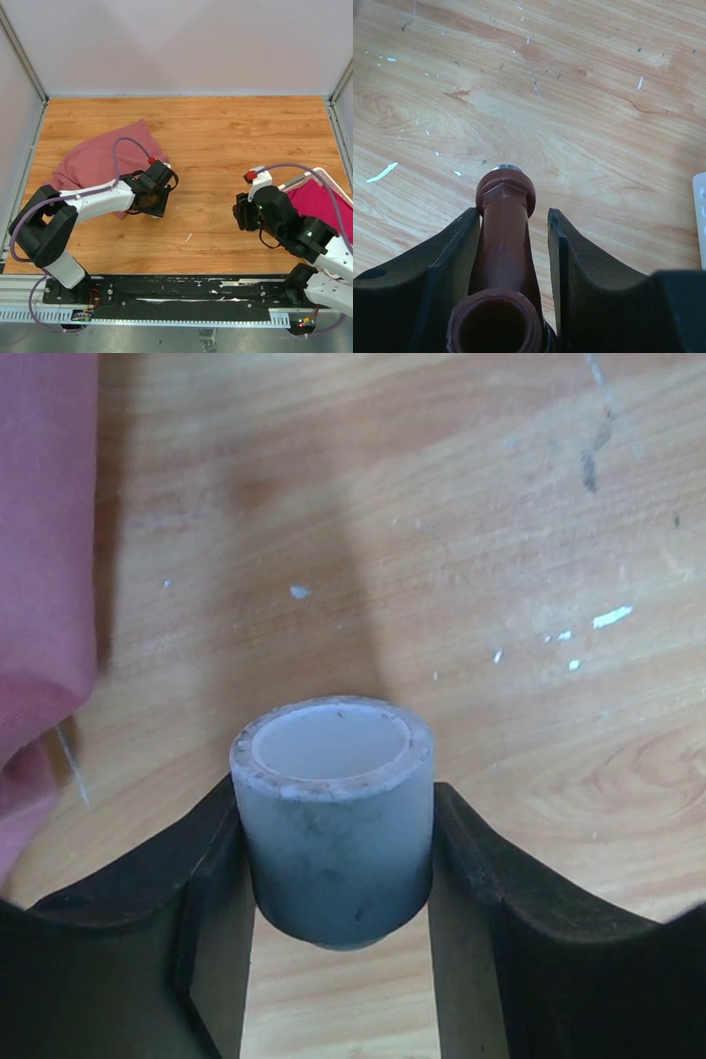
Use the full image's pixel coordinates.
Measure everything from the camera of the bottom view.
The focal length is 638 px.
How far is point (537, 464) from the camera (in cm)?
12.8
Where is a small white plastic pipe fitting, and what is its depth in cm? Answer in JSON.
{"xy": [333, 824], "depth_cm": 9.7}
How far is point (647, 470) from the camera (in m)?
0.13
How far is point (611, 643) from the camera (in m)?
0.14
